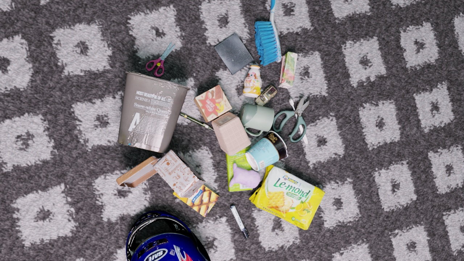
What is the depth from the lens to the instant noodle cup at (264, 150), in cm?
114.4
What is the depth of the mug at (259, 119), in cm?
116.7
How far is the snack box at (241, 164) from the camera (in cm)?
117.7
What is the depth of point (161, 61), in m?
1.135
